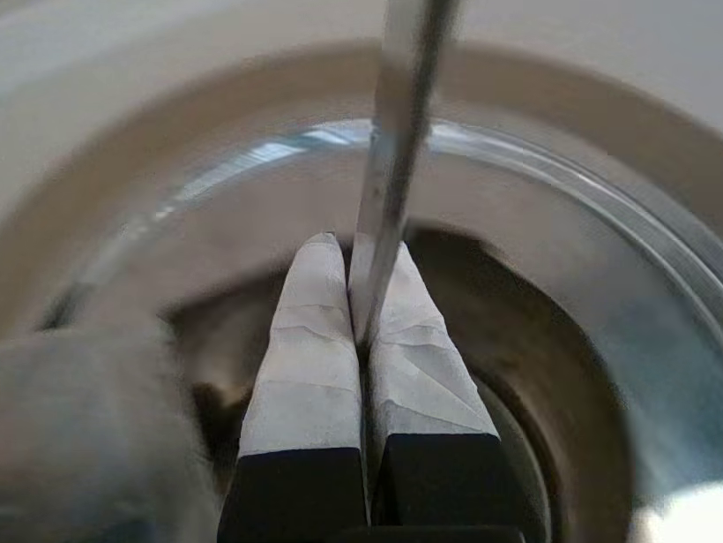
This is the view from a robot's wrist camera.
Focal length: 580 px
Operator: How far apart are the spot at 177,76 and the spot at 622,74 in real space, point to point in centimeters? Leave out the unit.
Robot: 17.9
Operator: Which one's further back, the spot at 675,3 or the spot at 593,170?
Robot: spot at 675,3
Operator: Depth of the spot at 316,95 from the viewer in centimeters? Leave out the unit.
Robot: 23.2
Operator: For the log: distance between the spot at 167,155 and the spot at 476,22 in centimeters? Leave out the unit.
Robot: 14.0
